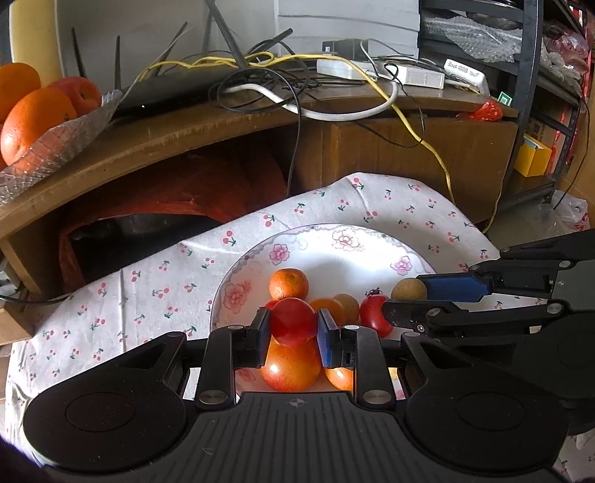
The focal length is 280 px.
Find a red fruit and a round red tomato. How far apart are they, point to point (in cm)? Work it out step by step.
Red fruit: pixel (85, 87), depth ≈ 19.6 cm
Round red tomato: pixel (292, 315), depth ≈ 13.7 cm
Gap in the image plane ≈ 30.9 cm
Depth gap = 19.6 - 13.7 = 5.9 cm
Distance = sqrt(gap in the image plane^2 + depth gap^2) = sqrt(30.9^2 + 5.9^2) = 31.5 cm
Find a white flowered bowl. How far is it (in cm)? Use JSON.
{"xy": [341, 259], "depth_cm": 24.9}
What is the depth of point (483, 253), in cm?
25.4
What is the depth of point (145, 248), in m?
0.323
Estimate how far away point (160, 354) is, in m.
0.080
